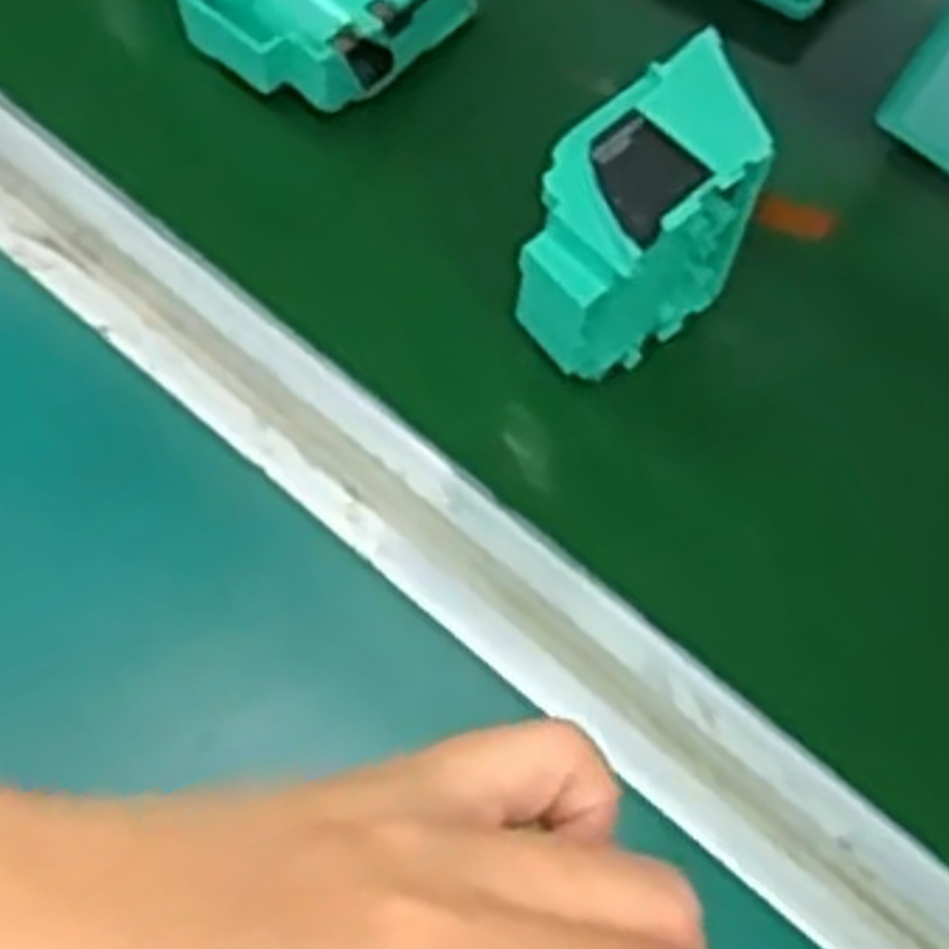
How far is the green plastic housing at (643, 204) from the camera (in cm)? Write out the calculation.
Endpoints: (514, 316), (766, 125)
Actual size ≈ 8.8 cm
Apparent size = √((766 - 514)² + (316 - 125)²) = 316 px
Focal length ≈ 1670 px
Depth = focal length × actual size / apparent size = 1670 × 8.8 / 316 = 46.5 cm
